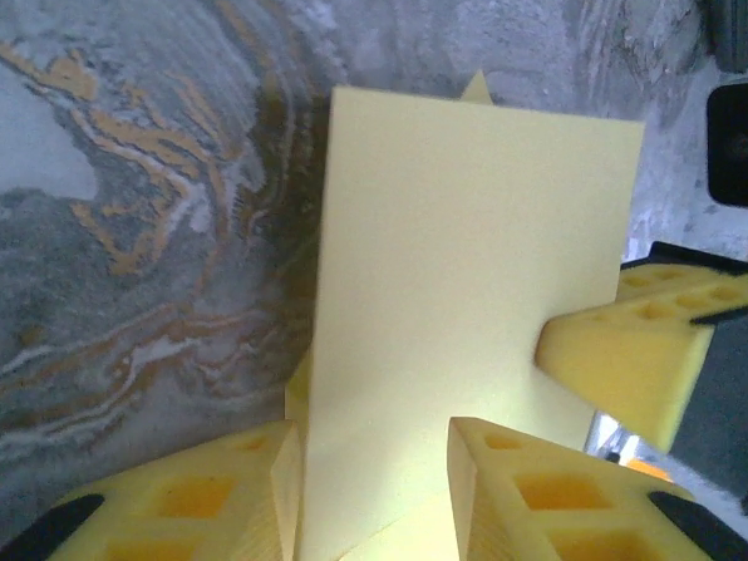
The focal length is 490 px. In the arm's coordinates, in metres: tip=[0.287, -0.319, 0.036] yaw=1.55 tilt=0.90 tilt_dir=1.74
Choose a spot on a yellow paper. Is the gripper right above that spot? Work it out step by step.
Yellow paper: at (475, 219)
Spot straight below the gripper: (340, 429)
Offset right in the image ≈ 0.032 m
Offset up in the image ≈ 0.039 m
Image right, in the arm's axes = (cos(yaw), sin(yaw)) = (cos(1.55), sin(1.55)) = (0.021, 1.000)
Image up, in the arm's axes = (-sin(yaw), cos(yaw)) = (-1.000, 0.021)
Move = offset right * image right + offset up * image up = 0.032 * (0.021, 1.000) + 0.039 * (-1.000, 0.021) = (-0.038, 0.033) m
Goal = tip + move = (0.287, -0.319) + (-0.038, 0.033) = (0.249, -0.286) m
Distance to move = sqrt((-0.038)^2 + 0.033^2) = 0.050 m
Lined up (within 0.02 m)? 0.050 >= 0.02, so no
